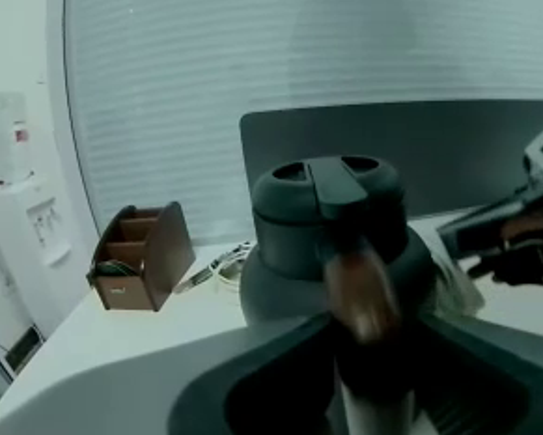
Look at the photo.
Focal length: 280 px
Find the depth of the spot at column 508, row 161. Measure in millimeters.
Roughly 466 millimeters.
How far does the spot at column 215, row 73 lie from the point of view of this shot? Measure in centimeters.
Roughly 51.9 centimeters.
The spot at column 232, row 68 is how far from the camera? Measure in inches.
Roughly 20.1 inches.
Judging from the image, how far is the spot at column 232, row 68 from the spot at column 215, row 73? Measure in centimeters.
Roughly 3.5 centimeters.
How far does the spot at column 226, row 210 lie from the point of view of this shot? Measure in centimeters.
Roughly 62.0 centimeters.
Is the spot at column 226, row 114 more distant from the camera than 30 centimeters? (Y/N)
Y.
